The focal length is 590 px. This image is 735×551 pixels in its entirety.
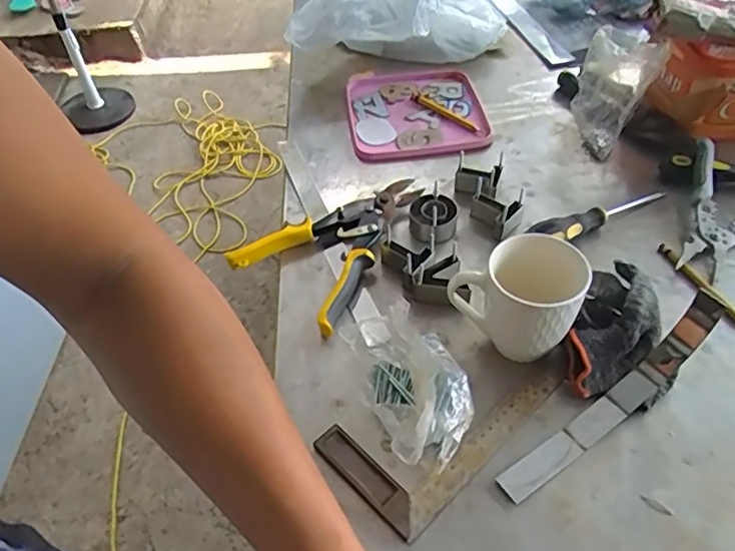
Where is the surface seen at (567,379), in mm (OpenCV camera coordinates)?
(182, 95, 536)

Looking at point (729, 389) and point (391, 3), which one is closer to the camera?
point (729, 389)

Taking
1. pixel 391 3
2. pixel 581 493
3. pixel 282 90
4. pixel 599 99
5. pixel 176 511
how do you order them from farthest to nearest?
pixel 282 90 → pixel 176 511 → pixel 391 3 → pixel 599 99 → pixel 581 493

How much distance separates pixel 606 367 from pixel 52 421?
1310 millimetres

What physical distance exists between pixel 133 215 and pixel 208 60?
2315 millimetres

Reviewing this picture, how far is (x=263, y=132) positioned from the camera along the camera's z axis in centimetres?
203.4

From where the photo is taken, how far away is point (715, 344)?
21.97 inches

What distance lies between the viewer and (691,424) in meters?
0.513

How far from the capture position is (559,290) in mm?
540

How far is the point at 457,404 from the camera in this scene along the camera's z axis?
0.484 meters

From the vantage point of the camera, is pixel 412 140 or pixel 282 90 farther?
pixel 282 90

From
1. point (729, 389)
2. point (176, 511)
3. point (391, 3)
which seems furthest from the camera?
point (176, 511)

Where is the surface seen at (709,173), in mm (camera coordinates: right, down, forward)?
(396, -118, 680)

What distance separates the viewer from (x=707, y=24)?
0.686 meters

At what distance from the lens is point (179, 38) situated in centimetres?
265.7

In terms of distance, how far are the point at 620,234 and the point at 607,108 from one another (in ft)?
0.677

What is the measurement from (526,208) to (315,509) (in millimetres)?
479

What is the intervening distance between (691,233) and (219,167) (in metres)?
1.615

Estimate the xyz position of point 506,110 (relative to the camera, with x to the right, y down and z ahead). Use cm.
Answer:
(19.7, -23.4, 83.3)

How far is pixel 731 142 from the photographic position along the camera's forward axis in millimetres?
790

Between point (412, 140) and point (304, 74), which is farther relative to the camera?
point (304, 74)

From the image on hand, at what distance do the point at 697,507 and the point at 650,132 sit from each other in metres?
0.484

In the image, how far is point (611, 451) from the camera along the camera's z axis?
0.495m
